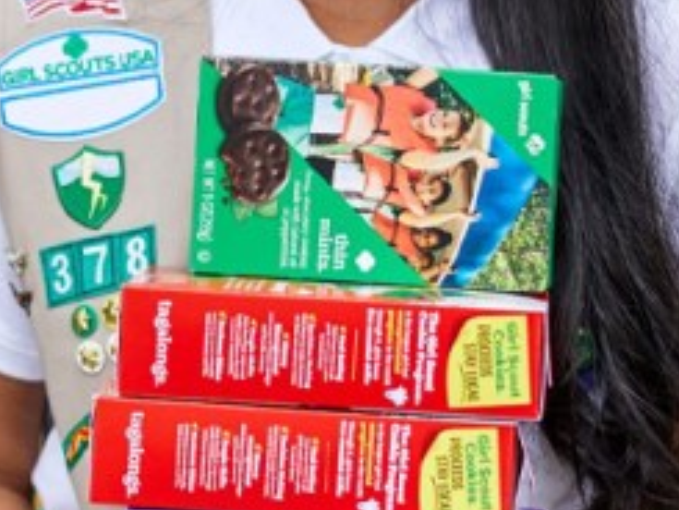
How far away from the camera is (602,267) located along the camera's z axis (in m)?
1.80

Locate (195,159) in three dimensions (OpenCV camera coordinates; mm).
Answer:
(-79, -52, 1733)

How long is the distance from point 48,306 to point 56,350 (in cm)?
3

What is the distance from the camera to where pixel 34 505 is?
213cm

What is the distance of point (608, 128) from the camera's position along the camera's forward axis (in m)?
1.82

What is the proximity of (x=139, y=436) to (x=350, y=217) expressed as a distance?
0.16m

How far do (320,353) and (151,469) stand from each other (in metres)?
0.11

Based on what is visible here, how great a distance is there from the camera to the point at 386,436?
1669mm

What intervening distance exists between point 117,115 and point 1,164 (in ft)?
0.25

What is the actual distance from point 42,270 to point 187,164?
0.34ft

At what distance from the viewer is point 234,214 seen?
1723 mm

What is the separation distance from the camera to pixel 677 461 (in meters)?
1.86

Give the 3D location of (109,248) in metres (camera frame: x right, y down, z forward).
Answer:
(-0.13, 0.00, 1.83)

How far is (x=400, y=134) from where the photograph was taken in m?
1.71

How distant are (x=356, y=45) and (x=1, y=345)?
28 cm

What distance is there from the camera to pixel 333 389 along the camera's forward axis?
1.68 metres

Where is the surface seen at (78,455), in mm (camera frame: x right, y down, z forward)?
(-153, 118, 1860)

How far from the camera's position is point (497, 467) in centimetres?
168
